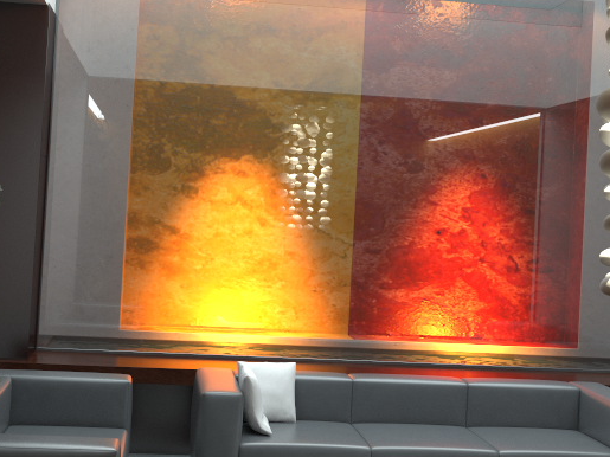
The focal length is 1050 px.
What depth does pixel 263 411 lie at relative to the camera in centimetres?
650

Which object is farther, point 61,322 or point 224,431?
point 61,322

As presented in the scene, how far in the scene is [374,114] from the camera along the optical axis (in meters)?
7.83

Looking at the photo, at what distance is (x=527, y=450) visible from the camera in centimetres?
622

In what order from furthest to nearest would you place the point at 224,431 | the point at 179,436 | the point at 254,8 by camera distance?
the point at 254,8 → the point at 179,436 → the point at 224,431

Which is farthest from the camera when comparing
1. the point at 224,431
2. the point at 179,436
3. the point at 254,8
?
the point at 254,8

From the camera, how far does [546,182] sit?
26.3 feet

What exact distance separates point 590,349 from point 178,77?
3.73 metres

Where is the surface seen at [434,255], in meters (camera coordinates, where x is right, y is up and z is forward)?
(0.97, -0.20, 7.91)

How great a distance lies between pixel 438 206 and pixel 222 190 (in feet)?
5.36

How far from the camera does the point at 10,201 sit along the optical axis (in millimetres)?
7017

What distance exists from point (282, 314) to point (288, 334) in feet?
0.51

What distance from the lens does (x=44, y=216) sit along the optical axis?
24.6 feet

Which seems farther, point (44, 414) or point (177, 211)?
point (177, 211)

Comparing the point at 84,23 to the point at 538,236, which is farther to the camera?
the point at 538,236

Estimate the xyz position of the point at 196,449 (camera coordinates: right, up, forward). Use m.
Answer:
(-0.62, -1.24, 5.97)

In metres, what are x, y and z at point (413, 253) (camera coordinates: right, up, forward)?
(0.81, -0.19, 7.89)

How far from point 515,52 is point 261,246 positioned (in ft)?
7.98

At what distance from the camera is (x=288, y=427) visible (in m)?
6.39

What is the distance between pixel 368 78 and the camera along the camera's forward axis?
25.6 ft

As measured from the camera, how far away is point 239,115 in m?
7.69

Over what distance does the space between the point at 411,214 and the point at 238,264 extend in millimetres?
1346

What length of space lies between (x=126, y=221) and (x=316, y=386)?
1943mm
